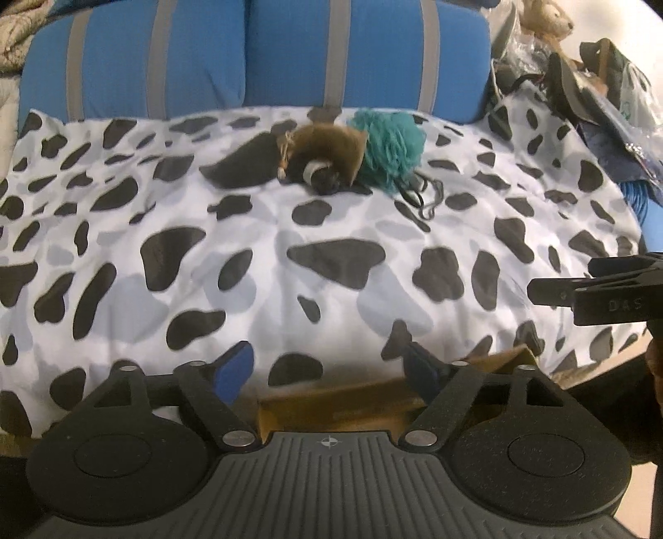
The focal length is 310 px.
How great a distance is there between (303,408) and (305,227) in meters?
0.208

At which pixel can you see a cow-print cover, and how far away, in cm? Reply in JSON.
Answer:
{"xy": [289, 231], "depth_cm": 35.3}

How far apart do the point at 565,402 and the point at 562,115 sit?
0.766 meters

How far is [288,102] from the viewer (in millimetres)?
594

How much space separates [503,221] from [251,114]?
0.520 m

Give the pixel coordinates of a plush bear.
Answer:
(546, 16)

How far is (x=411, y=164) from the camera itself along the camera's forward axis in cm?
41.7

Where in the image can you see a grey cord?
(440, 193)

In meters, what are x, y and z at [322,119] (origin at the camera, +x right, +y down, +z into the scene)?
(-0.015, -0.325, 0.578)

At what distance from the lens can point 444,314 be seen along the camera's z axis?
0.314 metres

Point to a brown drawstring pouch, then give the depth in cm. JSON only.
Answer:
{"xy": [327, 153], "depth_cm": 41.4}

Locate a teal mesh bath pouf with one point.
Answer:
(389, 143)

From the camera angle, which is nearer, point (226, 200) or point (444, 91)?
point (226, 200)

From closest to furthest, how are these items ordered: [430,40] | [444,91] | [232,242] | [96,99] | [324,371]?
[324,371], [232,242], [96,99], [430,40], [444,91]

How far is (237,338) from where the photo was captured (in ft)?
0.877

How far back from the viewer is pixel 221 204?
37.9 cm

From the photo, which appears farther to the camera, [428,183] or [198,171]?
[428,183]

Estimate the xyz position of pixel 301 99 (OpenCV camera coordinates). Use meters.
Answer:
(-0.060, -0.387, 0.592)

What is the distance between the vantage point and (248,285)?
11.56 inches

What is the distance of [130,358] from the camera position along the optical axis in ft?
0.796

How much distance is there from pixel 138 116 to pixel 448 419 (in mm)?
742

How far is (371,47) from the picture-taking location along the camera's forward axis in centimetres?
52.8
